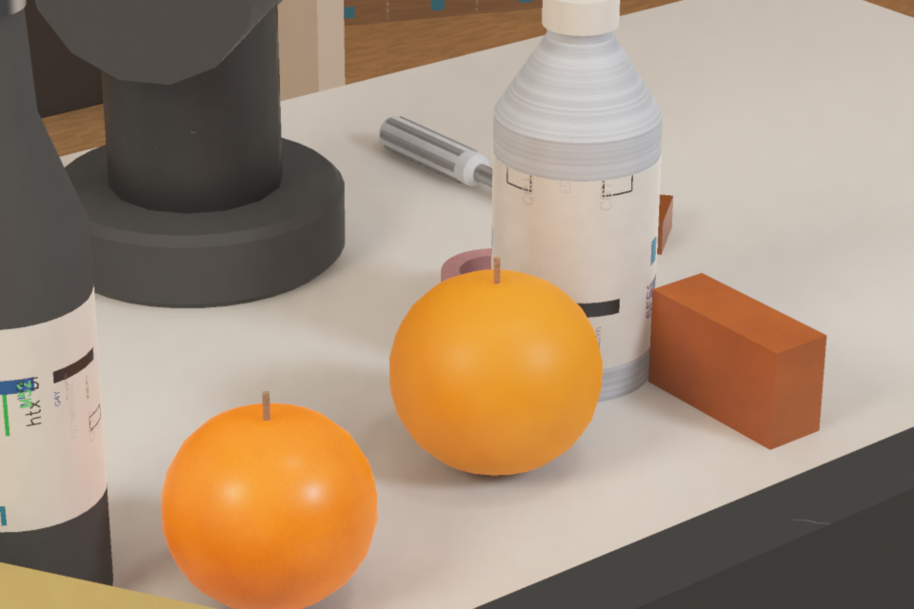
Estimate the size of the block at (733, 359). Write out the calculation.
True size ≈ 7.9 cm
Opposite edges: (651, 319), (821, 403)
Size in the image = √((821 - 651)² + (403 - 319)²) = 190 px
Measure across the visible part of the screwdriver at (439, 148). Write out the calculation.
True size ≈ 1.8 cm
Opposite edges: (430, 169), (445, 136)
Size in the image = √((445 - 430)² + (169 - 136)²) = 36 px
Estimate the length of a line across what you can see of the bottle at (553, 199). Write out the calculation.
True size ≈ 6.6 cm
Opposite edges: (492, 198), (658, 202)
Size in the image = √((658 - 492)² + (202 - 198)²) = 166 px
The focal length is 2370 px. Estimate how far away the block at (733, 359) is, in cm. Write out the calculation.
Depth = focal length · true size / size in the image = 2370 · 7.9 / 190 = 98.5 cm
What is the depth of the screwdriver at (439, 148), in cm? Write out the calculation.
Depth = focal length · true size / size in the image = 2370 · 1.8 / 36 = 118.5 cm
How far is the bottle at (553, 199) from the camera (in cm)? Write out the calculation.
Depth = focal length · true size / size in the image = 2370 · 6.6 / 166 = 94.2 cm
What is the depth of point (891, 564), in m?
0.54
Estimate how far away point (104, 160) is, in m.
1.10
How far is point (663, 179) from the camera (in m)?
1.18
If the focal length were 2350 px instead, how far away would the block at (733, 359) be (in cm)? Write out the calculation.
Depth = focal length · true size / size in the image = 2350 · 7.9 / 190 = 97.7 cm
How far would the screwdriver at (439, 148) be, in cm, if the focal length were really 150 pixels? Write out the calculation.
Depth = focal length · true size / size in the image = 150 · 1.8 / 36 = 7.5 cm
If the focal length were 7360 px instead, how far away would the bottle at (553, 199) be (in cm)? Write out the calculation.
Depth = focal length · true size / size in the image = 7360 · 6.6 / 166 = 292.6 cm
